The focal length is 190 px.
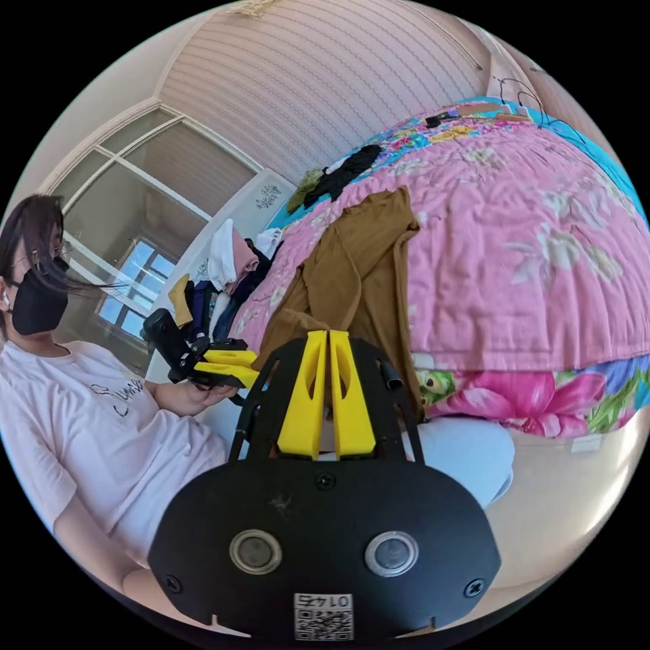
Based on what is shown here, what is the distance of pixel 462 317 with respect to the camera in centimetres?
20.2

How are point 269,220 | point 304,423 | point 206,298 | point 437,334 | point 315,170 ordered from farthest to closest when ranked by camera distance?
point 269,220 > point 315,170 > point 206,298 > point 437,334 > point 304,423

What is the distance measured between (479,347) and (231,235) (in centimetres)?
103.0

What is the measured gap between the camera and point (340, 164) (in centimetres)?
105.6

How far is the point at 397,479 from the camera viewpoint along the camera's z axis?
4.3 cm

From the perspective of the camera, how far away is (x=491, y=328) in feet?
0.551

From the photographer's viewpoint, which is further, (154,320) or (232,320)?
(232,320)

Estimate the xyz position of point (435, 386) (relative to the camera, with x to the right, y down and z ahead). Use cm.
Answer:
(14.7, 7.3, 22.1)

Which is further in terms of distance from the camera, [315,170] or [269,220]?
[269,220]

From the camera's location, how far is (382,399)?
7.4 cm

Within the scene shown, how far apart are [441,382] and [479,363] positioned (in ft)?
0.191

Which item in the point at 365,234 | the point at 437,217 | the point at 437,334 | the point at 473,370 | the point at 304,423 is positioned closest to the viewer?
the point at 304,423

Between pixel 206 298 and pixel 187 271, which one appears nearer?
pixel 206 298

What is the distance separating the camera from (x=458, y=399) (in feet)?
0.617

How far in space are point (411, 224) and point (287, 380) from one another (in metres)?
0.396

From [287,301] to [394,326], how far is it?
0.363 m

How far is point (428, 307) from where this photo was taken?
9.75 inches

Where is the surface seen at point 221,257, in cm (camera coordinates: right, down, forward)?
(-50.5, -36.0, 80.7)

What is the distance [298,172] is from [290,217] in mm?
970

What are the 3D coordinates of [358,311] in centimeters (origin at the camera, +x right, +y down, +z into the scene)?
(6.0, -3.5, 33.4)

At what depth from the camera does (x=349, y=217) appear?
22.60 inches

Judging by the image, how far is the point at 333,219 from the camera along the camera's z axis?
66.5 centimetres

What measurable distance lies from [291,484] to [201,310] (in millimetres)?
1057
